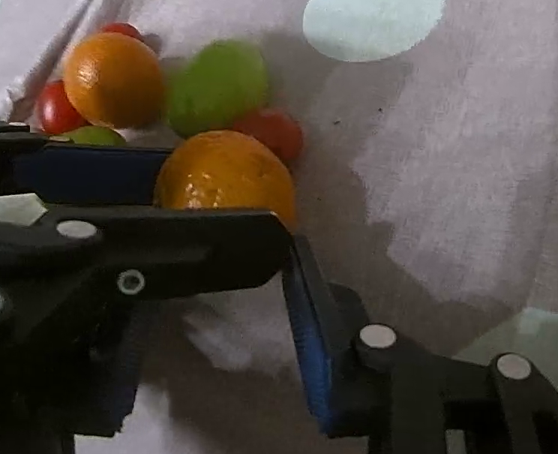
> Need to know the nearer one: pixel (475, 13) or pixel (375, 318). Return JSON.
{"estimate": "pixel (375, 318)"}
> Next: pixel (149, 138) or pixel (390, 211), which is closer to the camera? Return JSON.
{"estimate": "pixel (390, 211)"}
> How far is pixel (176, 172) from me, looking through this camera in inches? Return JSON.
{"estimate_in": 4.6}
> Quick one: depth of pixel (199, 319) in inches? Return JSON.
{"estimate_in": 6.1}
> Report the depth value at pixel (116, 151). Report lengths in inches. Return JSON.
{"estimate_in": 5.2}
> How far do you reckon pixel (176, 172) is from pixel (390, 211) in inches? Return JSON.
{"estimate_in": 2.8}
> If I drew a straight line from pixel (116, 151) to pixel (199, 319), how long would it be in inches? Return JSON.
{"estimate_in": 2.5}
